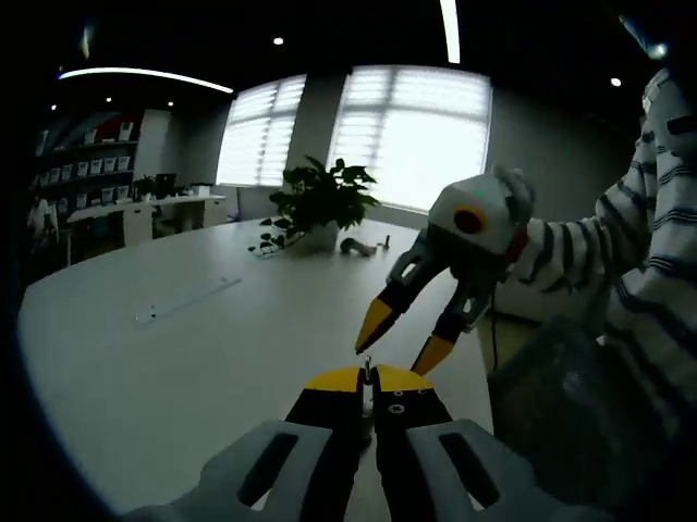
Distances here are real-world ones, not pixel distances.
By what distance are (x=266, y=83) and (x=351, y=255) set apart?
148.16 inches

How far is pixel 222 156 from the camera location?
321.8 cm

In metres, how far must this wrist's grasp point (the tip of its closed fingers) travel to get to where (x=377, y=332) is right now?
0.074

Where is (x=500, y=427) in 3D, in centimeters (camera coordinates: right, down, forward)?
(21.0, 24.8, 24.3)

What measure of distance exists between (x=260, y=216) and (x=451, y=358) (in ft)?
5.362

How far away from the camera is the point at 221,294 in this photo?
43.6 centimetres

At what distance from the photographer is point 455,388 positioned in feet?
0.963

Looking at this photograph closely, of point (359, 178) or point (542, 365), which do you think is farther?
point (359, 178)

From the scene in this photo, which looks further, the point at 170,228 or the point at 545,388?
the point at 170,228

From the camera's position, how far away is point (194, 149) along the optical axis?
3412 mm

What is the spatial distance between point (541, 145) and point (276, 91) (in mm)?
3657

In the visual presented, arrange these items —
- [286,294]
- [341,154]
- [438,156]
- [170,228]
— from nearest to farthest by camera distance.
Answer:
[286,294] → [438,156] → [341,154] → [170,228]

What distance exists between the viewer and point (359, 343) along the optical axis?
0.612ft

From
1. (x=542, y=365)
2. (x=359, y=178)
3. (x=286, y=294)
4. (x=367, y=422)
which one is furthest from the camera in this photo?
(x=359, y=178)

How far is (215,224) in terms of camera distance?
266.8 centimetres

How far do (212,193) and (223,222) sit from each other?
119.4 centimetres

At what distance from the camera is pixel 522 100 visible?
157.0 cm

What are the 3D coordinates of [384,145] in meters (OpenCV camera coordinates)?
(0.236, -1.360, 2.324)

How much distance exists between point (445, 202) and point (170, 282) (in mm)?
600

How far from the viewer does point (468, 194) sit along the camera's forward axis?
15.1 centimetres

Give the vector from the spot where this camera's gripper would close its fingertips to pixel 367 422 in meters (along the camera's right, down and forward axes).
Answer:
(0.000, 0.088, 0.066)

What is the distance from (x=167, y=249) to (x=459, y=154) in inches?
99.42

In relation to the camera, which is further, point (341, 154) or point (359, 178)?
point (341, 154)

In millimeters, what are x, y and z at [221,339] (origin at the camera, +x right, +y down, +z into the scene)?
(-230, 118, 309)

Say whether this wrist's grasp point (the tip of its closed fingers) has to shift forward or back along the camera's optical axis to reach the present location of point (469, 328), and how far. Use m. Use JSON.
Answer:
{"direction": "forward", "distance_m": 0.061}

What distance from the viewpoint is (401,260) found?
8.37 inches

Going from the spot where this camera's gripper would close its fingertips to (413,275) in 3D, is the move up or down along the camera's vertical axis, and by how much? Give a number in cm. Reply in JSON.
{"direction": "up", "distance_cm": 5.1}
